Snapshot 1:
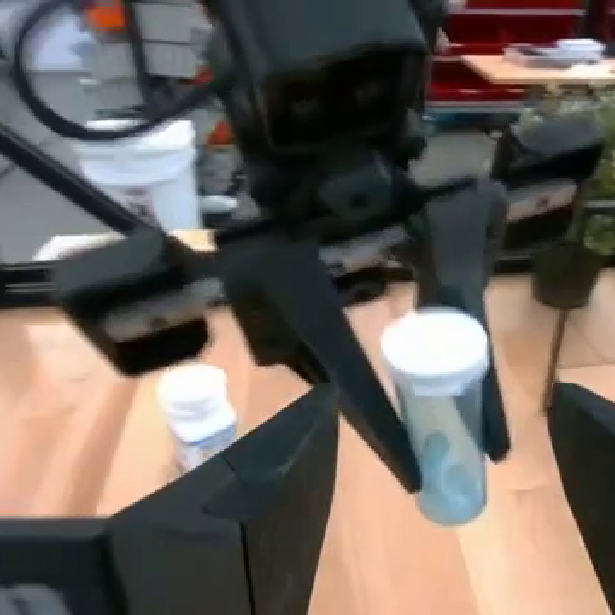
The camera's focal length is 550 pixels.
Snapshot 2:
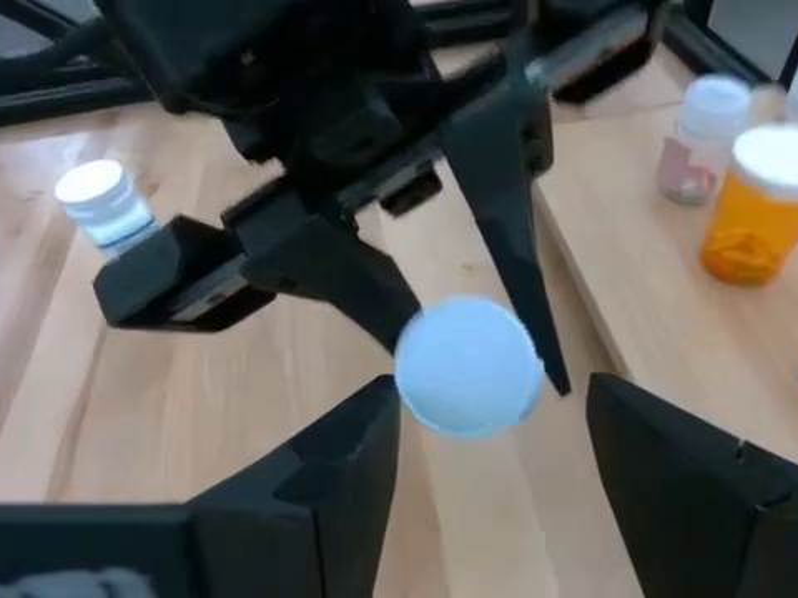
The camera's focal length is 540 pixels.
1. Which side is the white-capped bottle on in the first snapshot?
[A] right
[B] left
B
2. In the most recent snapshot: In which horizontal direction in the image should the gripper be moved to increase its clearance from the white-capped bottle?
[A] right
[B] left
B
